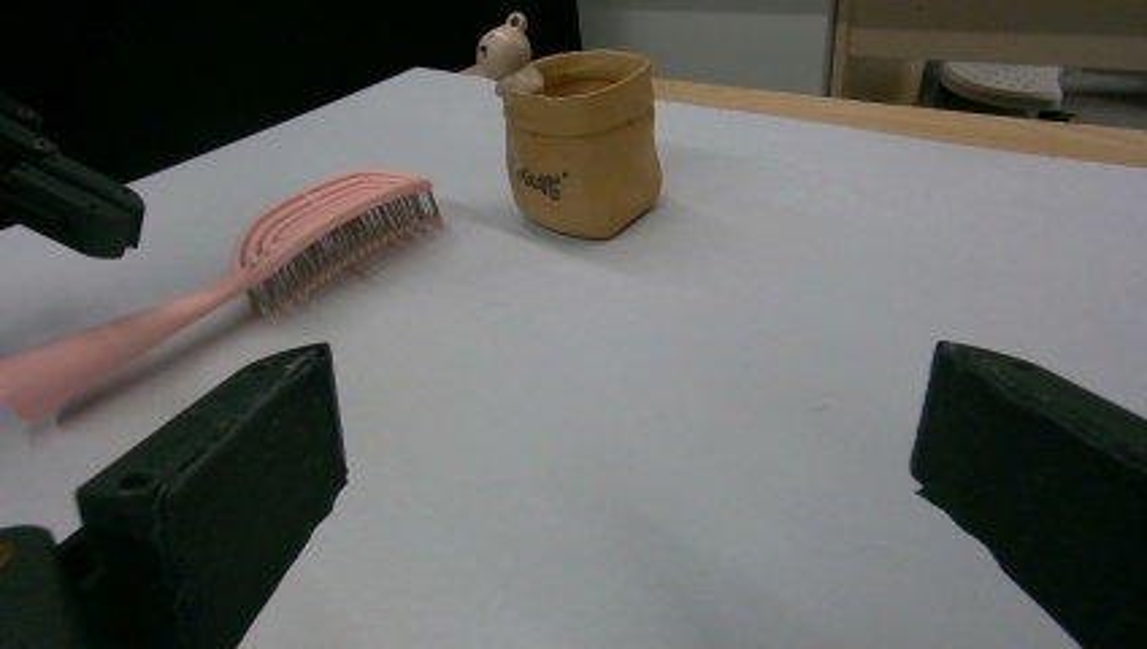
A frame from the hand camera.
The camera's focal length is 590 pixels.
How much is the width of the tan pouch at (582, 169)? (in inches)
Answer:
3 inches
the depth at the tan pouch at (582, 169)? (in inches)
Answer:
11 inches
